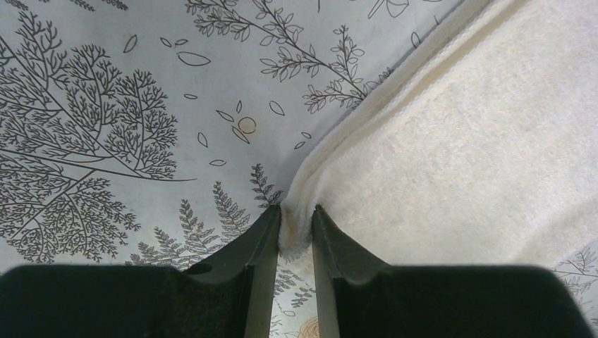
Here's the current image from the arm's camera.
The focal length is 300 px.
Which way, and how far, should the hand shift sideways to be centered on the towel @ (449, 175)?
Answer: right 75 mm
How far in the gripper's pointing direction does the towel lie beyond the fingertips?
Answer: 12 mm
